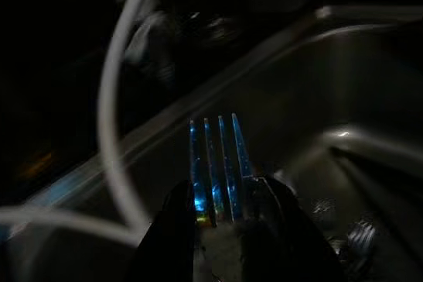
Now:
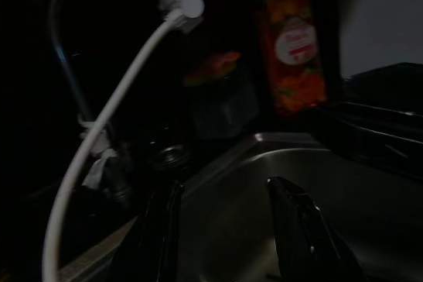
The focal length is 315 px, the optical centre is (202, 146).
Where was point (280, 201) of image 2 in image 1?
on the gripper
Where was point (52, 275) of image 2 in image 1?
[112, 144]
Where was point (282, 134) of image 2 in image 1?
[354, 8]
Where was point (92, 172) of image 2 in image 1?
[134, 43]
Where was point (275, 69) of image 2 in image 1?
out of view
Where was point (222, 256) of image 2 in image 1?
[269, 145]
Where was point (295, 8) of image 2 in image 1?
out of view
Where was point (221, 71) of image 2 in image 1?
out of view
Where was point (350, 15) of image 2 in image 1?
out of view
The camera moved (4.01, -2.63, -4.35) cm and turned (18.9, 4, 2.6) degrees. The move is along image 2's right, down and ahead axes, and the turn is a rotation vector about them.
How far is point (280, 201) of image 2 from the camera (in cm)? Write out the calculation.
Match in image 1: it moves with the camera, so can't triangulate
Depth by eye ≈ 9.3 cm
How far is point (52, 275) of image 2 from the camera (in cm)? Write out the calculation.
Match in image 1: (112, 144)
Lens distortion: small
With the camera's turn undone = (112, 144) rotated by (-18.9, -4, -2.6) degrees = (84, 258)
Parallax in x = 84 - 52 = 32 px
Pixels from centre = 84 - 202 = -118 px
Depth = (focal length · move right - pixels from centre · move ahead) / parallax = (315 · 4.01 - (-118) · (-4.35)) / 32 = (1263.15 - 513.3) / 32 = 749.85 / 32 = 23.4 cm
